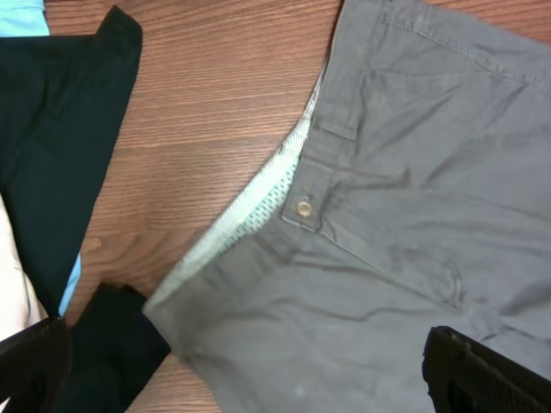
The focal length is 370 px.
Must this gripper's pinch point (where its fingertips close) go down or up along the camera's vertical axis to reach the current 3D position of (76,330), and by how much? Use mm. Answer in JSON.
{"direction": "down", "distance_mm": 83}

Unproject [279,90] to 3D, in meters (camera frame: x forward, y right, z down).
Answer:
(0.404, 0.003, -0.126)

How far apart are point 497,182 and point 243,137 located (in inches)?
11.27

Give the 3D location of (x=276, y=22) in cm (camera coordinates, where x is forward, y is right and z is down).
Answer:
(40.9, 0.0, -20.2)

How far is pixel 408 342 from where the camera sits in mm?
404

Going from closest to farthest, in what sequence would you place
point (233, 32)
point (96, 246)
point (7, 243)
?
point (7, 243) → point (96, 246) → point (233, 32)

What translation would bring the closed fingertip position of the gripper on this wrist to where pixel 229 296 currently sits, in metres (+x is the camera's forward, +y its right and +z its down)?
(0.288, -0.041, 0.059)

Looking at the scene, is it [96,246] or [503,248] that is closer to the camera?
[96,246]

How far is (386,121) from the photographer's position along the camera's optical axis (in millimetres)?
418

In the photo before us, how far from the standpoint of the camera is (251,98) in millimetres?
400

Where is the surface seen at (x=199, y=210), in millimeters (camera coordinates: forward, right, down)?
(384, -80, 4)

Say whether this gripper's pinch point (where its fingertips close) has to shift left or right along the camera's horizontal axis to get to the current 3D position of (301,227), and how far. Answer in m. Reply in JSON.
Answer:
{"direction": "right", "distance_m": 0.034}

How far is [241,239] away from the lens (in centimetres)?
38.8

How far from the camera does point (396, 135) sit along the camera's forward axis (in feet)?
1.37

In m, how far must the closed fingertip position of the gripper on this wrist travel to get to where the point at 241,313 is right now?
0.30

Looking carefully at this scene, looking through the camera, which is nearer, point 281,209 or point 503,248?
point 281,209

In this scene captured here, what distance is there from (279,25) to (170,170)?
199 millimetres

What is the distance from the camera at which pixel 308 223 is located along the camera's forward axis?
399 millimetres

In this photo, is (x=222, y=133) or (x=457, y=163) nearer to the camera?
(x=222, y=133)

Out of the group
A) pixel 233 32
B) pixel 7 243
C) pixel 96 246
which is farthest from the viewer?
pixel 233 32

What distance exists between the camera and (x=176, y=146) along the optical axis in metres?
0.39

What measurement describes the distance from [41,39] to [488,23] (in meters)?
0.49

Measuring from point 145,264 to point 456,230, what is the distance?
1.100 ft

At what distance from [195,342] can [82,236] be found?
0.16m

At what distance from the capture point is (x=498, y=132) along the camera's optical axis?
0.43m

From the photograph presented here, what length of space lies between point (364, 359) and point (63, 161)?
1.213 ft

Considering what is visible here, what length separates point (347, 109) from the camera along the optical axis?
413 millimetres
